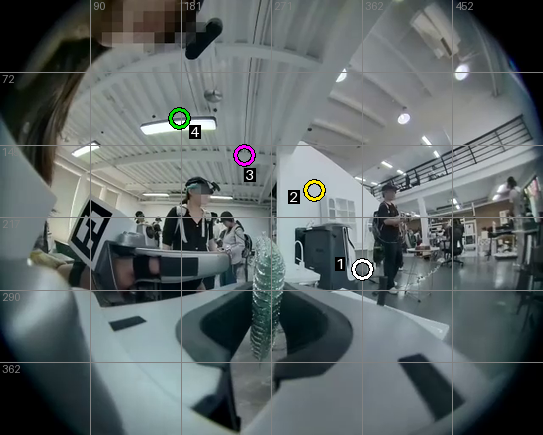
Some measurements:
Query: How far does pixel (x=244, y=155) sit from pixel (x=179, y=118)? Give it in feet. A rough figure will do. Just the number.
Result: 5
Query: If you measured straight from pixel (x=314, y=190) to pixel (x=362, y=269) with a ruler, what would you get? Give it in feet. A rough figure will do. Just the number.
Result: 7
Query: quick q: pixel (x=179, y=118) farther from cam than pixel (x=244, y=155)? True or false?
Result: False
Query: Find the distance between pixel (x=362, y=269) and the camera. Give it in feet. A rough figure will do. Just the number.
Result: 8
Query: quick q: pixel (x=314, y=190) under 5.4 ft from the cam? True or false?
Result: False
